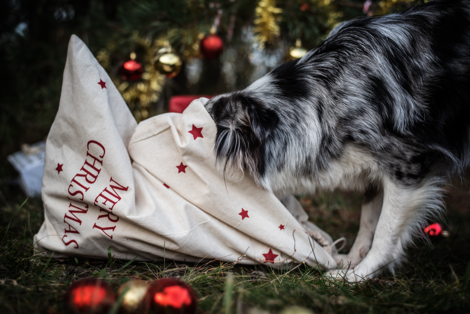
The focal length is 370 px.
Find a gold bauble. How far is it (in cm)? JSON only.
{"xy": [168, 63], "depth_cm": 87.8}
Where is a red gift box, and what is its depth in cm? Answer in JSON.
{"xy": [183, 102], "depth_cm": 93.3}
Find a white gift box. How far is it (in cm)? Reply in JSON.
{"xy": [30, 167], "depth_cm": 98.1}
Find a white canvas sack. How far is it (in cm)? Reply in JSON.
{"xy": [156, 185], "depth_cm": 66.6}
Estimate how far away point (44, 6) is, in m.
1.200
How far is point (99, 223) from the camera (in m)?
0.632
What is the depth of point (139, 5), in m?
0.958
